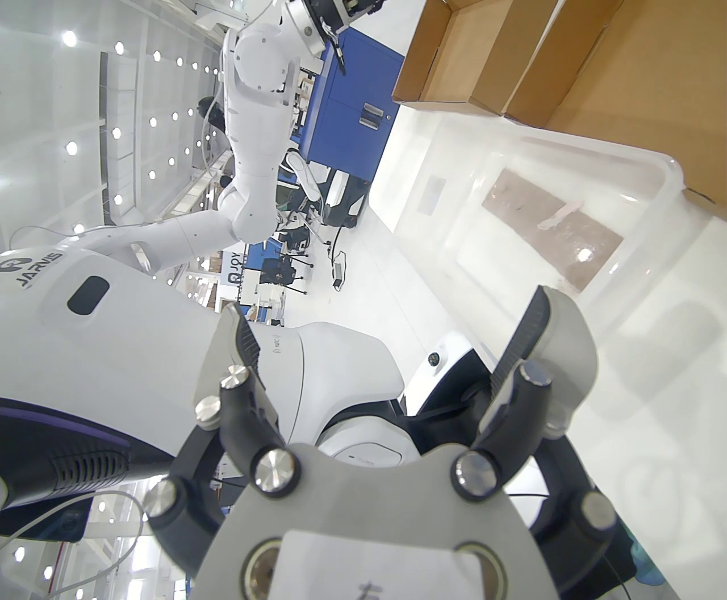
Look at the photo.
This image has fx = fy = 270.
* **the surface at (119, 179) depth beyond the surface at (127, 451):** 401.0 cm
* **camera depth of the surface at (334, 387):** 40.8 cm
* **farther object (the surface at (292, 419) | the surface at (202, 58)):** the surface at (202, 58)
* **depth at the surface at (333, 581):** 4.2 cm
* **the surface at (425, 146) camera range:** 57.3 cm
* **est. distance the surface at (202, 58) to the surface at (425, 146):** 764.5 cm
